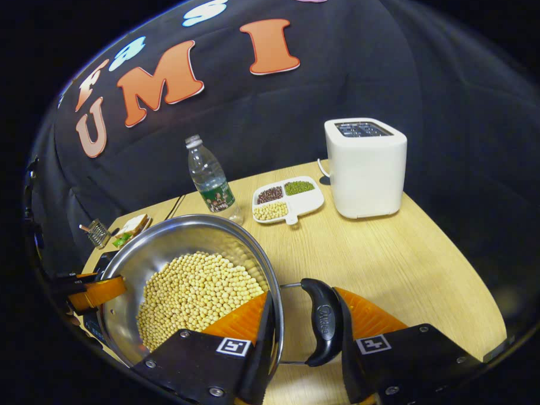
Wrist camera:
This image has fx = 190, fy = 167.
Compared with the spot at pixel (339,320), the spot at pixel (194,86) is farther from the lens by 37.5 cm.
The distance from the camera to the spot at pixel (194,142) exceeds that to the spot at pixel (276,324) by 19.1 cm.
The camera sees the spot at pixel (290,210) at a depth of 35.3 cm.
